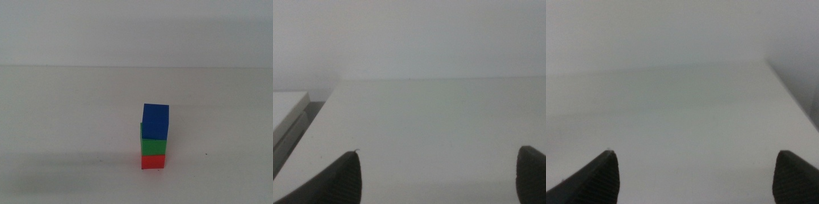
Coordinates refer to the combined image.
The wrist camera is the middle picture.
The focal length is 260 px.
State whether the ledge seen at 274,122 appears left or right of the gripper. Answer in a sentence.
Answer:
Relative to my fingers, the ledge seen at 274,122 is on my left.
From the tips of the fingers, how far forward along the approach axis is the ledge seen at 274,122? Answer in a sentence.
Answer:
The forward offset of the ledge seen at 274,122 from the gripper's fingertips along the gripper's pointing direction is 323 millimeters.
